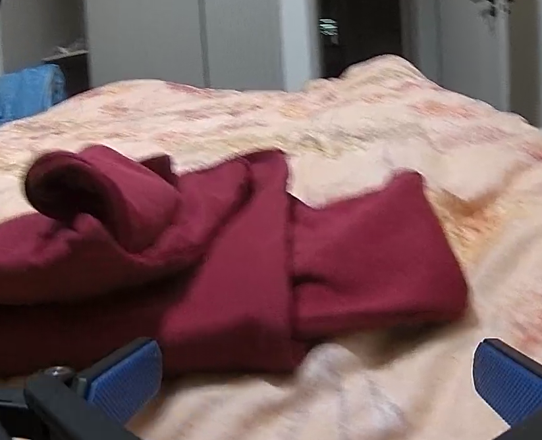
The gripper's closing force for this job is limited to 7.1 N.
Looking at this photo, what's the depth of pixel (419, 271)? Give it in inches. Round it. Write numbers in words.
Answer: Ten inches.
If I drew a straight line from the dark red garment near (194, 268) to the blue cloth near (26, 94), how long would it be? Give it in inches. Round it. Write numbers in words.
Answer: One hundred fourteen inches.
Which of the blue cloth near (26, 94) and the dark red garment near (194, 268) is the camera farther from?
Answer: The blue cloth.
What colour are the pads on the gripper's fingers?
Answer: Blue.
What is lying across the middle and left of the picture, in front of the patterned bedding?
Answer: It is a folded piece of dark red fabric, possibly a garment.
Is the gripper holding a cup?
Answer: No, it isn't.
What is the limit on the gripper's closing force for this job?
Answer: The closing force is limited to 7.1 N.
